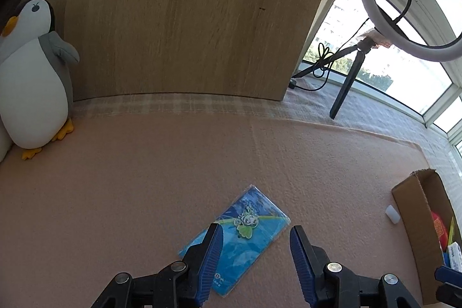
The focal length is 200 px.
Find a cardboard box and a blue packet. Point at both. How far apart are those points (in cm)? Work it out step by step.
Cardboard box: pixel (421, 193), depth: about 25.0 cm
Blue packet: pixel (252, 222), depth: about 19.8 cm
Offset across the image: about 28.7 cm
Depth offset = 25.0 - 19.8 = 5.2 cm
Total distance = sqrt(offset across the image^2 + depth offset^2) = sqrt(28.7^2 + 5.2^2) = 29.2 cm
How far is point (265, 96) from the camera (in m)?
0.325
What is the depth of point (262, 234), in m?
0.196
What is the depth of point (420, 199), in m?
0.252
